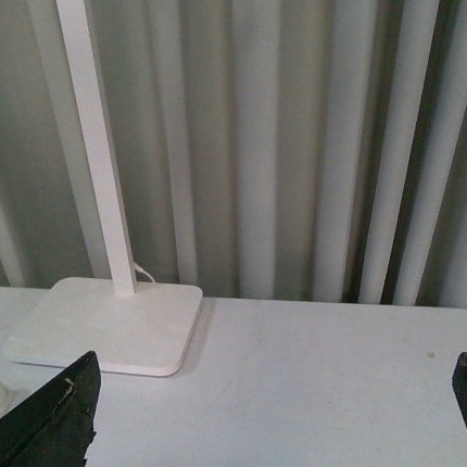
1. Looking at the image, how far left or right of the fingertips is the slim white stem at (90, 140)? Use a full sentence.
In the left-right direction, the slim white stem at (90, 140) is displaced from the claw by 15.5 cm to the left.
2. find the forward offset of the slim white stem at (90, 140) from the fingertips along the gripper's axis
Use a full sentence.
In the pointing direction, the distance still to close between the jaws and the slim white stem at (90, 140) is 37.0 cm.
